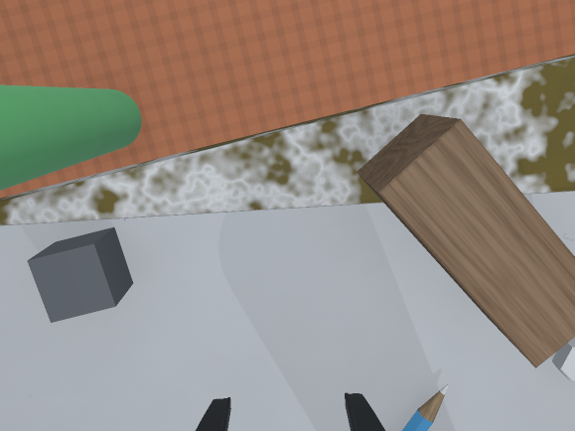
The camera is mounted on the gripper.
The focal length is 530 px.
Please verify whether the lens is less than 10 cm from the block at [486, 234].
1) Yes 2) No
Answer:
2)
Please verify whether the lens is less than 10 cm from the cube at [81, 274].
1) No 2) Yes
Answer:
1)
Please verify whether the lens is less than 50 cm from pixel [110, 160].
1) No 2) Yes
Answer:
1)
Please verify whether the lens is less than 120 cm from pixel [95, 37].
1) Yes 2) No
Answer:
1)
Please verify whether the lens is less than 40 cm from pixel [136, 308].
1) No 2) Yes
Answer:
2)
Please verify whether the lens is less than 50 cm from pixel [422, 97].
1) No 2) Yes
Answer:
2)
